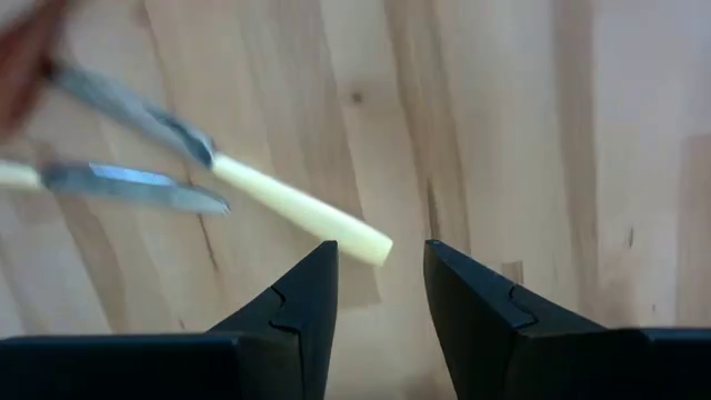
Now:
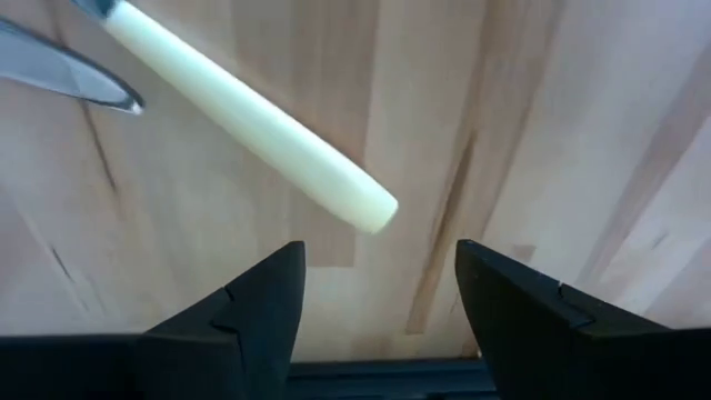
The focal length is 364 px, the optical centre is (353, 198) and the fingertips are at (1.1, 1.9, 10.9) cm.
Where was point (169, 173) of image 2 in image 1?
[248, 252]
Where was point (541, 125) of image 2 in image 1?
[474, 166]
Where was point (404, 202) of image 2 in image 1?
[398, 240]
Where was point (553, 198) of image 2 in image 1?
[512, 217]
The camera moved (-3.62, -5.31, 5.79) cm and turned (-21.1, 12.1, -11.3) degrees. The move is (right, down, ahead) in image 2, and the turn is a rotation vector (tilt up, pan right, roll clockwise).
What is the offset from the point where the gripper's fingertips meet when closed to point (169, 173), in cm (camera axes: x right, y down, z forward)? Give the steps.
Match in image 1: (248, 252)
Lens distortion: small
With the camera's turn undone = (248, 252) rotated by (21.1, -12.1, 11.3) degrees = (158, 82)
Shift in y = 82 − 173 = -91 px
Pixels from centre = 82 − 198 = -116 px
Depth = (focal length × move down − pixels from centre × move ahead) / shift = (364 × (-5.31) − (-116) × 5.79) / (-91) = (-1932.84 − (-671.64)) / (-91) = -1261.2 / (-91) = 13.9 cm
Right of the camera = (x − centre x) × depth / focal length = (169 − 353) × 13.9 / 364 = -7.0 cm
Down from the camera = (y − centre y) × depth / focal length = (173 − 198) × 13.9 / 364 = -1.0 cm
Offset = (right, down, depth) − fingertips = (-7.0, -1.0, 13.9) − (1.1, 1.9, 10.9) = (-8.1, -2.9, 3.0) cm
Between the fingers? no
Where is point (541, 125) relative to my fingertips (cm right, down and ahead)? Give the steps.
Match in image 1: (474, 166)
Lens distortion: small
With the camera's turn undone = (474, 166) rotated by (21.1, -12.1, 11.3) degrees = (418, 45)
Shift in x = 418 − 541 = -123 px
Pixels from centre = 418 − 353 = 65 px
Depth = (focal length × move right − pixels from centre × move ahead) / shift = (364 × (-3.62) − 65 × 5.79) / (-123) = (-1317.68 − 376.35) / (-123) = -1694.03 / (-123) = 13.8 cm
Right of the camera = (x − centre x) × depth / focal length = (541 − 353) × 13.8 / 364 = 7.1 cm
Down from the camera = (y − centre y) × depth / focal length = (125 − 198) × 13.8 / 364 = -2.8 cm
Offset = (right, down, depth) − fingertips = (7.1, -2.8, 13.8) − (1.1, 1.9, 10.9) = (6.0, -4.7, 2.9) cm
Between the fingers? no
